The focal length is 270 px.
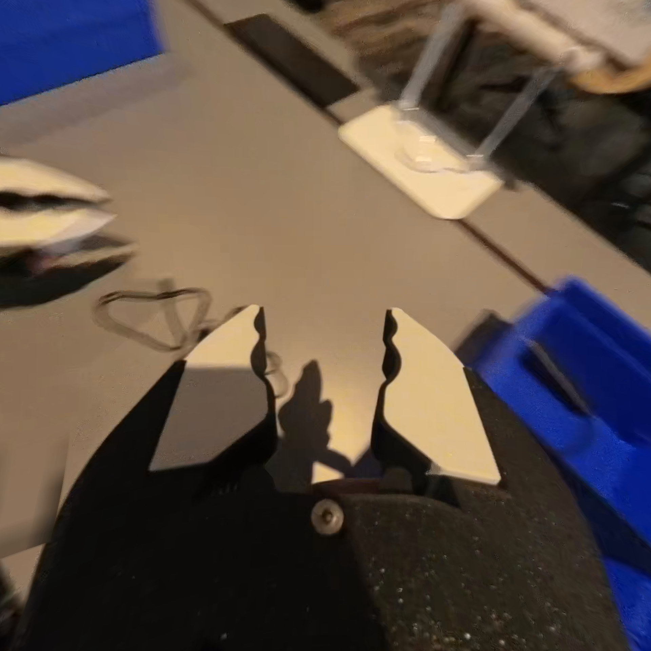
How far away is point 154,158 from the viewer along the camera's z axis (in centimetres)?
36.0

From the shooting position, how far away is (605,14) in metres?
0.269

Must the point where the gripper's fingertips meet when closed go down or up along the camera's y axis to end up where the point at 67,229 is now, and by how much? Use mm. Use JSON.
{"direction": "up", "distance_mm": 68}

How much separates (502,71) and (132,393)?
3160 mm

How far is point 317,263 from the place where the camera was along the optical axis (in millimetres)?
340

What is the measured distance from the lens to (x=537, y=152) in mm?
1805

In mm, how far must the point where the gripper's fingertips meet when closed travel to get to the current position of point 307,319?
170

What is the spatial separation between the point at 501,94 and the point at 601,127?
799mm

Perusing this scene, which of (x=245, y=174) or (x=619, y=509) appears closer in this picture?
(x=619, y=509)

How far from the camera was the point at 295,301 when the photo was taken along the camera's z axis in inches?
12.48

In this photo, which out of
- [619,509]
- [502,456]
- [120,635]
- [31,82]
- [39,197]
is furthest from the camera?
[31,82]

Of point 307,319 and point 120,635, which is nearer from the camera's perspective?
point 120,635

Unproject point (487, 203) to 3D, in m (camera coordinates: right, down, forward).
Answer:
(0.251, -0.189, 0.422)

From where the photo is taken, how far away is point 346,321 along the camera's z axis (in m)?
0.318

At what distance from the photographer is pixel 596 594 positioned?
0.043 metres

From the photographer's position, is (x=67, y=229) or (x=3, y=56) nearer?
(x=67, y=229)

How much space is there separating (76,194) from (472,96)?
260.4 centimetres

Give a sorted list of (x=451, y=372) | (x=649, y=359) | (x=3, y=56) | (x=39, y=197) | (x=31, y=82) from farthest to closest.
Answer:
(x=31, y=82), (x=3, y=56), (x=649, y=359), (x=39, y=197), (x=451, y=372)

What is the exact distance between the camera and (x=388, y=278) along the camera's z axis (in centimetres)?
34.7

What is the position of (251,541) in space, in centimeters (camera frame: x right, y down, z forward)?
(-1.2, 3.6, 4.5)

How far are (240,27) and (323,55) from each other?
15.5cm

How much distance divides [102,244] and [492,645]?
0.407 metres

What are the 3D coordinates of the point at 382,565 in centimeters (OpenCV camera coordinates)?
(0.9, 3.8, 4.3)

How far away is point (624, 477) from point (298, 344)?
372mm

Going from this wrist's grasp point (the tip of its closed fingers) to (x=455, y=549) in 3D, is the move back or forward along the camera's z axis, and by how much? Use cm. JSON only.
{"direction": "back", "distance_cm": 9.8}

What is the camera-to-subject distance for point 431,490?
0.210 ft

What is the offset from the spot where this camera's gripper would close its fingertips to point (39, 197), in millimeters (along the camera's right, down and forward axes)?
(-232, -93, 79)
